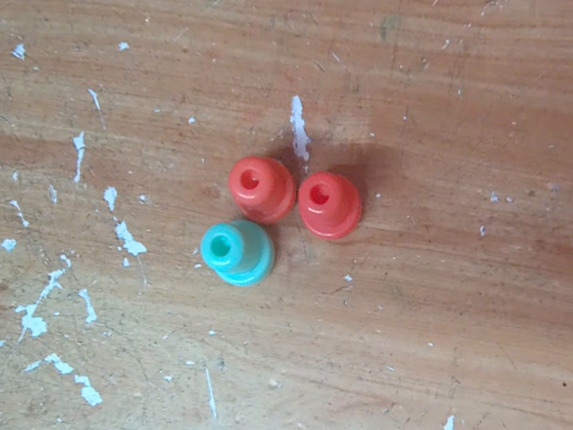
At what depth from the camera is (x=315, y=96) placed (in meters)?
0.250

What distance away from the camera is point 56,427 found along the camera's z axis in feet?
0.832

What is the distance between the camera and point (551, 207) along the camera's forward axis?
0.217 meters

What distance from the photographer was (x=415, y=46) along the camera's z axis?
9.54 inches

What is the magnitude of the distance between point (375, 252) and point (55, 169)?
152 mm

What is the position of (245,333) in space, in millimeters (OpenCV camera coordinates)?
(-16, 49, 240)

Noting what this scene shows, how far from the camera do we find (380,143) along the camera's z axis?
0.786 feet

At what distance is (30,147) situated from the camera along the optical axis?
0.277 m

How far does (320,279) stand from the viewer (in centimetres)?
23.6

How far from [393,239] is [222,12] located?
0.414ft

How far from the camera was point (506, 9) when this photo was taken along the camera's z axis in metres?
0.235

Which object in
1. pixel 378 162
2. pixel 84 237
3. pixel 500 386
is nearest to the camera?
pixel 500 386

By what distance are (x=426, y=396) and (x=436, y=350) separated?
0.061 feet

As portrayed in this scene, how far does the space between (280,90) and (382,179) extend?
0.060m

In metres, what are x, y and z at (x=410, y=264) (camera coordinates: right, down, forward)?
(0.055, 0.020, 0.228)

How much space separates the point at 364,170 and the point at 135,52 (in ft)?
0.391

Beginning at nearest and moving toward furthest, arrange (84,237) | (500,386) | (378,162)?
(500,386) < (378,162) < (84,237)

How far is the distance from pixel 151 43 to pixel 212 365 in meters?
0.141

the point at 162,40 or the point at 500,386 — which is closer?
the point at 500,386

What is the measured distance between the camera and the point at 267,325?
9.40 inches

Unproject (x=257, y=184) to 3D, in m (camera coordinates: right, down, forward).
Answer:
(-0.010, -0.010, 0.219)

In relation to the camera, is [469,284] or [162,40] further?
[162,40]

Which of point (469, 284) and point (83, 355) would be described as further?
point (83, 355)
